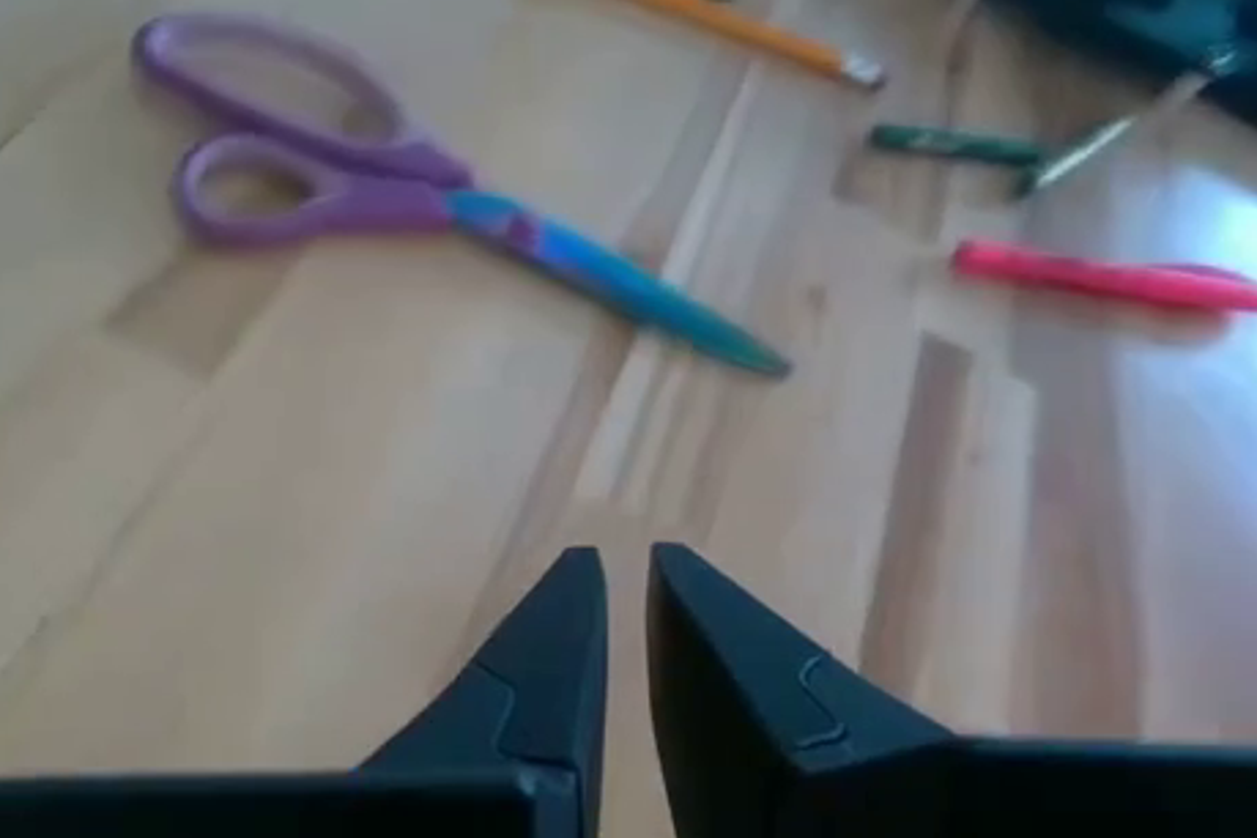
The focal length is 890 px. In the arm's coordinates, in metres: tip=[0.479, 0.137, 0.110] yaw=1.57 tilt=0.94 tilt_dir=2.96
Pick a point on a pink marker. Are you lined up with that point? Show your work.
Pink marker: at (1178, 286)
Going straight down, the gripper lands at: (461, 762)
Error right in the picture ~ 0.262 m
Error up in the picture ~ 0.182 m
Picture right, in the arm's axes = (cos(yaw), sin(yaw)) = (cos(1.57), sin(1.57)) = (0.001, 1.000)
Picture up, in the arm's axes = (-sin(yaw), cos(yaw)) = (-1.000, 0.001)
Move = error right * picture right + error up * picture up = 0.262 * (0.001, 1.000) + 0.182 * (-1.000, 0.001) = (-0.182, 0.262) m
Target = tip + move = (0.479, 0.137) + (-0.182, 0.262) = (0.297, 0.399) m
Length of the move = sqrt((-0.182)**2 + 0.262**2) = 0.319 m
Lined up (within 0.02 m)? 0.319 >= 0.02, so no
